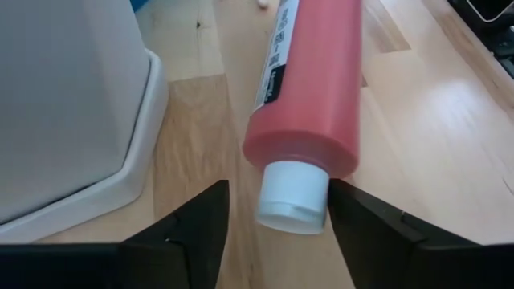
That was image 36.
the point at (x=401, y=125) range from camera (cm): 15
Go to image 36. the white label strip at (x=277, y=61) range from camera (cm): 12
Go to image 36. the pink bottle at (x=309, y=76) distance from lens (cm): 11
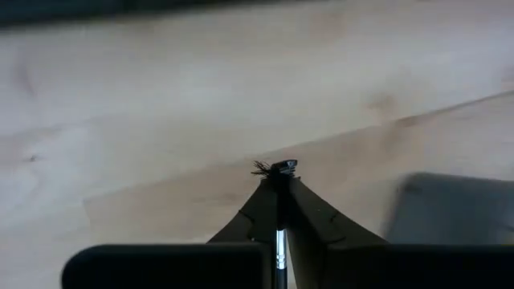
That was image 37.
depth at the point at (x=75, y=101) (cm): 14
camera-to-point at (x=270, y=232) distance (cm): 6
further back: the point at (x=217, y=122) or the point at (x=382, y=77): point at (x=382, y=77)
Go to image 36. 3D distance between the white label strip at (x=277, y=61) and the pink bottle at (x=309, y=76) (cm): 2
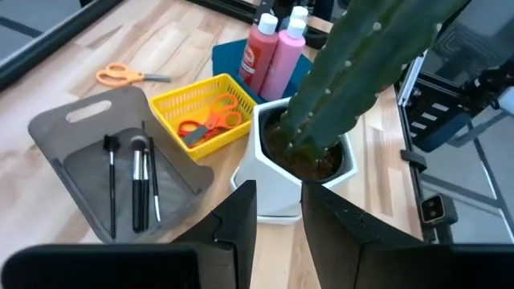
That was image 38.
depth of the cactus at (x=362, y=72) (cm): 20
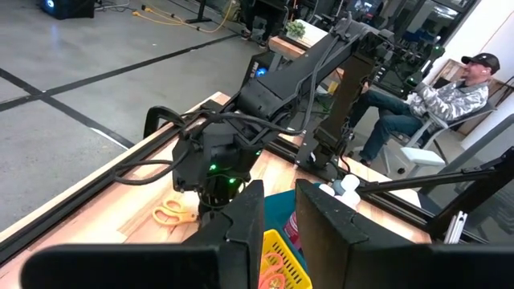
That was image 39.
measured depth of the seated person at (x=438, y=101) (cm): 184
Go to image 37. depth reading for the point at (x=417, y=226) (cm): 21
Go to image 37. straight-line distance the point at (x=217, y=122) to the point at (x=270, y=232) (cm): 11
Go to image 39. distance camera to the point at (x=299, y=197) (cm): 10
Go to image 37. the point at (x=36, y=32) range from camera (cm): 13
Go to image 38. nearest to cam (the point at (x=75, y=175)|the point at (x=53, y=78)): point at (x=75, y=175)
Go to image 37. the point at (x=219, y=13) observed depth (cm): 15
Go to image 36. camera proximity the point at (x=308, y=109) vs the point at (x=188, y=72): point at (x=308, y=109)
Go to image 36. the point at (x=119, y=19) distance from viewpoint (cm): 9
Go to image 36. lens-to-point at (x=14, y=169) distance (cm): 8
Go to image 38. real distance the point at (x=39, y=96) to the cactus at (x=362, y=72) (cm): 48
